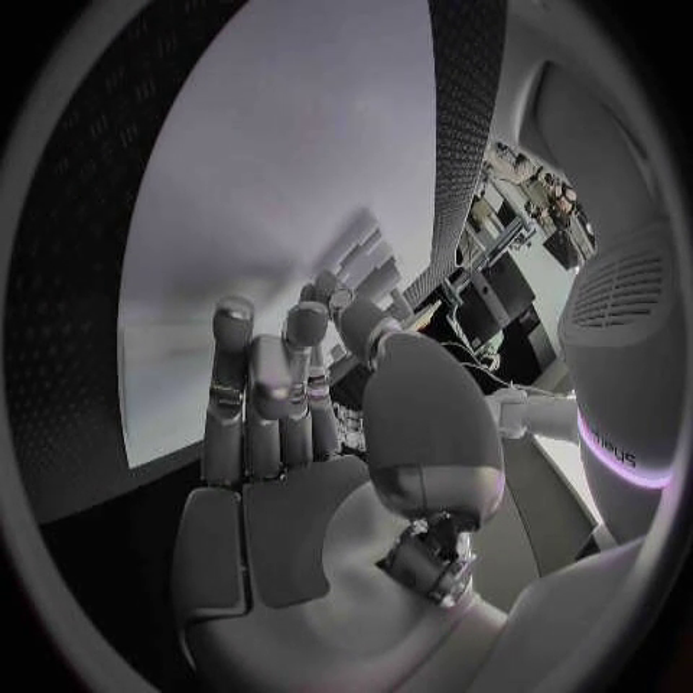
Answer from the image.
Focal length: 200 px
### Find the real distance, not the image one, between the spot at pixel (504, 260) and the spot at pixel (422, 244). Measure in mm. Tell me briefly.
Between the spot at pixel (504, 260) and the spot at pixel (422, 244), the distance is 1217 mm.

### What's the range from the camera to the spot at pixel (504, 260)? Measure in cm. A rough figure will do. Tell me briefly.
Looking through the camera, the spot at pixel (504, 260) is about 94 cm away.

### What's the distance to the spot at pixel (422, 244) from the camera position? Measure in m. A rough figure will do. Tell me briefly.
The camera is separated from the spot at pixel (422, 244) by 0.23 m.

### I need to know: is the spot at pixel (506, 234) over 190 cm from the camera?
no

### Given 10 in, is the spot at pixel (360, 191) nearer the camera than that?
yes

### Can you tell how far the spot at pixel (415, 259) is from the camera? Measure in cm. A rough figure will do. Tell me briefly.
The spot at pixel (415, 259) lies at roughly 26 cm from the camera.

